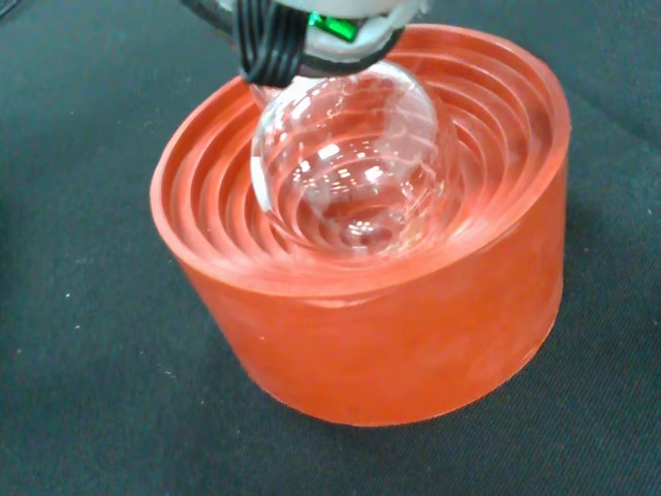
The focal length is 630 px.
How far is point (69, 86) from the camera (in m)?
0.311
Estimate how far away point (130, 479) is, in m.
0.153
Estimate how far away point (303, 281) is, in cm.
12.0
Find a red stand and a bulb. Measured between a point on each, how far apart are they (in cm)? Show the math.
Red stand: at (392, 341), depth ≈ 12.2 cm
Bulb: at (353, 155), depth ≈ 14.2 cm
Gap across the image ≈ 4.0 cm
Depth gap = 14.2 − 12.2 = 2.0 cm
Total distance = √(gap across the image² + depth gap²) = √(4.0² + 2.0²) = 4.5 cm
